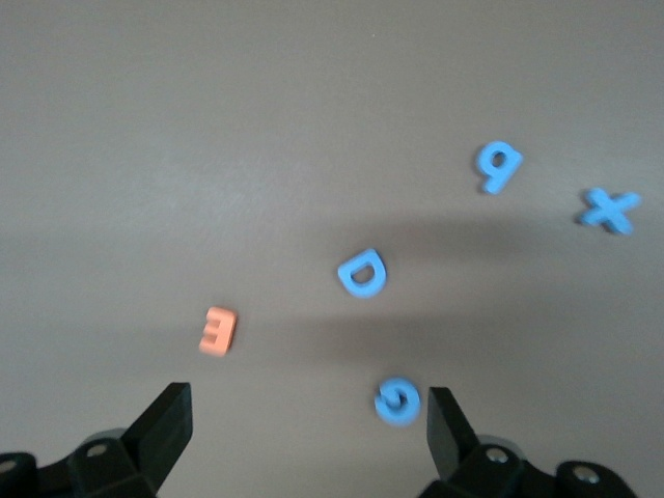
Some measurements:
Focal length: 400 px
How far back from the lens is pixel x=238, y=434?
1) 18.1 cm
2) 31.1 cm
2
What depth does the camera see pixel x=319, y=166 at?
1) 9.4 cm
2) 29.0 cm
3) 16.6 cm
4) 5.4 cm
2
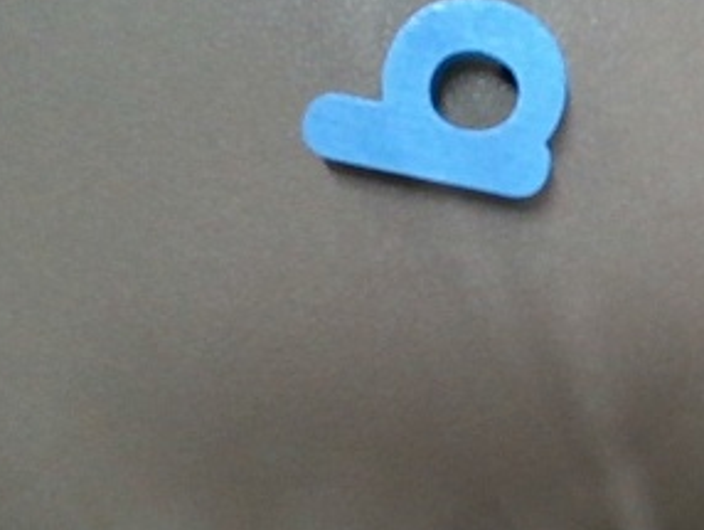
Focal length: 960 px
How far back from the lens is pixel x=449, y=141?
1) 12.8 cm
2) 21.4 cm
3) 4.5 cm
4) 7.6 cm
1
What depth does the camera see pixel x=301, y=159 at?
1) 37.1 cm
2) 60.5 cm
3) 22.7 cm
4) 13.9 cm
4
